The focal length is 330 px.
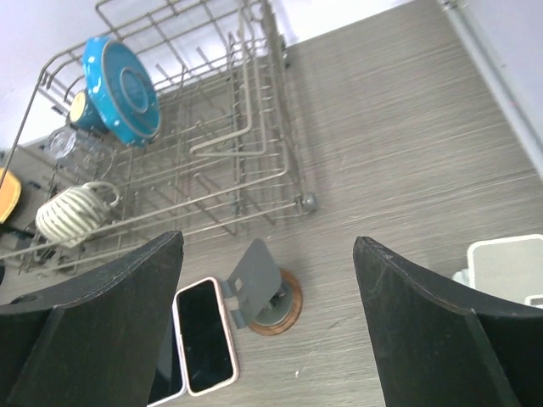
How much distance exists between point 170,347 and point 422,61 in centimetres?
61.0

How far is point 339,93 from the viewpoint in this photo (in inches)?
23.19

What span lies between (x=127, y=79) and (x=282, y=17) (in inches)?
12.80

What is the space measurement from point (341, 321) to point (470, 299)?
0.378 m

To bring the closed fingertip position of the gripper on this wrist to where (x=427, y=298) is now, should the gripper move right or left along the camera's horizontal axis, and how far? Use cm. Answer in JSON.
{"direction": "right", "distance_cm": 4.0}

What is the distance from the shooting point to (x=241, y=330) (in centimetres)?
46.7

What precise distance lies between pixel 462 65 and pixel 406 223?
28.8 centimetres

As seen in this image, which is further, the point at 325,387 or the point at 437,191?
the point at 437,191

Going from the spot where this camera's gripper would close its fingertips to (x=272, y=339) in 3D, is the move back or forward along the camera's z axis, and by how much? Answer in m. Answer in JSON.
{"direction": "forward", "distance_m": 0.297}

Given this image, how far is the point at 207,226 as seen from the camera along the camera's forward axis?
0.557 m

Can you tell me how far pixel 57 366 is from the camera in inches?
2.57

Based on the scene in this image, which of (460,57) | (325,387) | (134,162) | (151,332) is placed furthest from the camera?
(134,162)

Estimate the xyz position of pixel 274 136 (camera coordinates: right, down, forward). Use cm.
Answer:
(0.3, -11.9, 59.8)

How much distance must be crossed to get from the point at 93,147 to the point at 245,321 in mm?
454

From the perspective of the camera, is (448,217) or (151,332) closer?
(151,332)

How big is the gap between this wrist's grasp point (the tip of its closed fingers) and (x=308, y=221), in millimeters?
360

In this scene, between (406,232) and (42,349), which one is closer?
(42,349)

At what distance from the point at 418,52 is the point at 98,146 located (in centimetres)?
61.2

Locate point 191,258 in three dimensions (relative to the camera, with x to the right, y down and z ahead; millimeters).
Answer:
(-134, 90, 545)

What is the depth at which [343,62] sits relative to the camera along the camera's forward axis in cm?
61.9

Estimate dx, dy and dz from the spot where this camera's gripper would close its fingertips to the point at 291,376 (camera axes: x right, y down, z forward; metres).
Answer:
(0.026, 0.202, 0.270)

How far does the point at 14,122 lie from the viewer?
0.847 meters

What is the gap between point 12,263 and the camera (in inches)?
26.90

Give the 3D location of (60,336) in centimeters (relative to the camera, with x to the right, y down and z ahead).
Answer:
(-4.2, 2.6, 6.5)

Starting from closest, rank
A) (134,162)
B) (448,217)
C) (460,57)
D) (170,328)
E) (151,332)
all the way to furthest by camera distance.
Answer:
1. (151,332)
2. (448,217)
3. (170,328)
4. (460,57)
5. (134,162)

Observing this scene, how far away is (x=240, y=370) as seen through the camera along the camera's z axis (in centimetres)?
44.3

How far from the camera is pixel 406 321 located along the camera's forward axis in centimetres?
9.1
